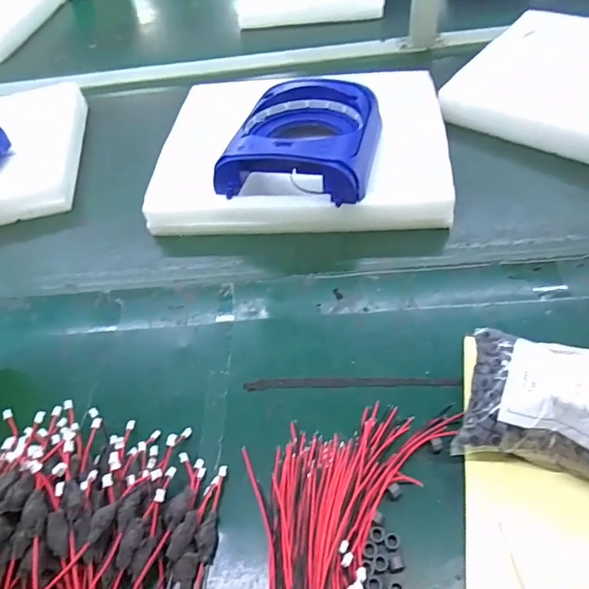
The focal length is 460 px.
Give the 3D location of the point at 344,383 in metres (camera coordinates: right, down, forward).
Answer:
(0.043, 0.077, 0.393)

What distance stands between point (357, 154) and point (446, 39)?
397 mm

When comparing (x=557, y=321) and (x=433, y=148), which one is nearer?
(x=557, y=321)

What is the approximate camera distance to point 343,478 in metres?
0.33

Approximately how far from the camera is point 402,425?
363 mm

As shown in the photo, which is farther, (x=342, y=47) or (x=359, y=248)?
(x=342, y=47)

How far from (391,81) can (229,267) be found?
0.37m

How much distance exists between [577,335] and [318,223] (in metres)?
0.27

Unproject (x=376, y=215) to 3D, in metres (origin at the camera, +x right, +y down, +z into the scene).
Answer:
(0.088, -0.085, 0.489)

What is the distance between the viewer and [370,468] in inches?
13.28

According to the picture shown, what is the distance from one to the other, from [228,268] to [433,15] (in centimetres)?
54.9

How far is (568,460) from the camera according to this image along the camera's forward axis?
31.7 centimetres

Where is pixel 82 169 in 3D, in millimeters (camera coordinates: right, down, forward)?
(-305, -180, 655)

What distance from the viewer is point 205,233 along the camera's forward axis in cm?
55.2

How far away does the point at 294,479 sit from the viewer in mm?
340

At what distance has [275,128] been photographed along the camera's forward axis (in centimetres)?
56.5

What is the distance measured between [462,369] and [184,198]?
0.35 meters

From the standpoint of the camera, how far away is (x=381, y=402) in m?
0.38

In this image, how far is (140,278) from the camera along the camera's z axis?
505mm

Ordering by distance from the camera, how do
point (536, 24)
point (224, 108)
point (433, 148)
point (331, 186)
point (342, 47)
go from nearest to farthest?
1. point (331, 186)
2. point (433, 148)
3. point (224, 108)
4. point (536, 24)
5. point (342, 47)

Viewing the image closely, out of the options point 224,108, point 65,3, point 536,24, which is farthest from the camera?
point 65,3

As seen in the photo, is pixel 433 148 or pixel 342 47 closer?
pixel 433 148
